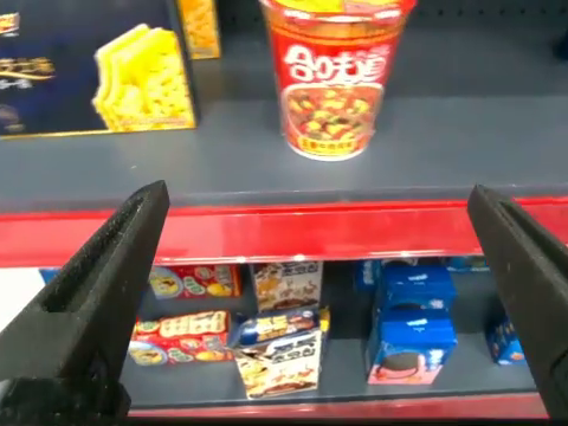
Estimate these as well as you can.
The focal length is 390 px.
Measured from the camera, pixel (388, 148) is 11.8 inches away.
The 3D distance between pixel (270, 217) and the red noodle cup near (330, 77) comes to 3.7 inches.
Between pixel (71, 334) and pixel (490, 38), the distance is 20.6 inches.
